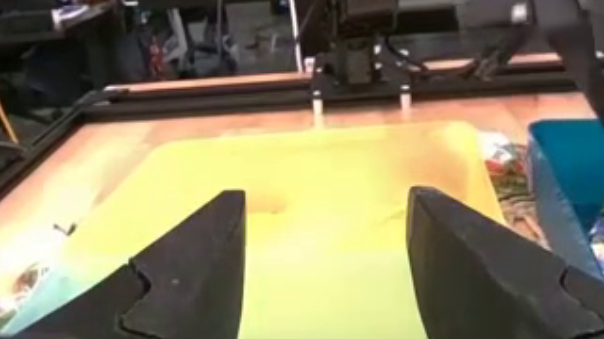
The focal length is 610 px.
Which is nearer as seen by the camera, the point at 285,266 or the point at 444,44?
the point at 285,266

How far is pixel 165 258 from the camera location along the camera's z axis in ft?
0.248

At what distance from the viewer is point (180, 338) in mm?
62

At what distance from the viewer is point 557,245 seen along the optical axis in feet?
1.280

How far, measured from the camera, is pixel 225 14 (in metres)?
1.088

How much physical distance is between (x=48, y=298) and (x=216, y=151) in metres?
0.207

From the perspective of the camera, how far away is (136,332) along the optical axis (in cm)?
5.9

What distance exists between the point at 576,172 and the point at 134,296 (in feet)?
1.521

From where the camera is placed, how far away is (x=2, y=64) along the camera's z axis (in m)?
2.017

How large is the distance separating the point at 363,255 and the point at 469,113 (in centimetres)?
43.3

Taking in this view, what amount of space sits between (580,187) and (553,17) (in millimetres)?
173

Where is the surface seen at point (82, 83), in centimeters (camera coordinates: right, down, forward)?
(-77.9, -30.3, 210.4)

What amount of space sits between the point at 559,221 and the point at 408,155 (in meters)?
0.134

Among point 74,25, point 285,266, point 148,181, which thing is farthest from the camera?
point 74,25

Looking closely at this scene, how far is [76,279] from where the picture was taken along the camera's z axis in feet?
1.128

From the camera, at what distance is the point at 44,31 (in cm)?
181.4

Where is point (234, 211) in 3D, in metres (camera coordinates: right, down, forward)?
(-0.010, 0.006, 0.093)

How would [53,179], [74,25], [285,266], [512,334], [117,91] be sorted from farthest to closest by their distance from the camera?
[74,25]
[117,91]
[53,179]
[285,266]
[512,334]

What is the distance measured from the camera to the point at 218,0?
105.7 cm

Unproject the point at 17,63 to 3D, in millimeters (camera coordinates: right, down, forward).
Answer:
(-981, -367, 2033)

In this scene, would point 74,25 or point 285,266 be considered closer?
point 285,266

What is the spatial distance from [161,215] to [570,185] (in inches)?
12.33

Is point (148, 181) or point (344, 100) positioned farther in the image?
point (344, 100)
